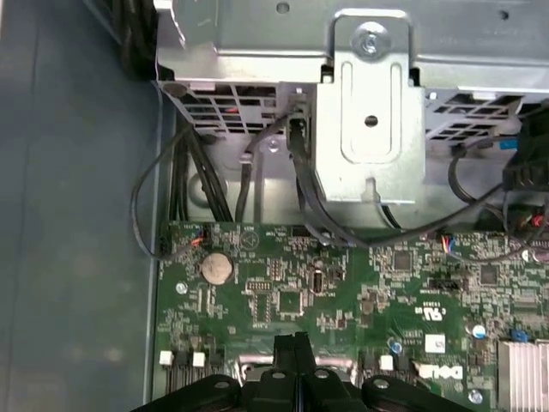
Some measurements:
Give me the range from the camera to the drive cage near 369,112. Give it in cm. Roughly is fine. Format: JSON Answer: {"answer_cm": 15}
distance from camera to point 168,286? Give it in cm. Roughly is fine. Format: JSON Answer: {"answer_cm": 23}
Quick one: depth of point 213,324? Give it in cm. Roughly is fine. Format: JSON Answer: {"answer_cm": 22}
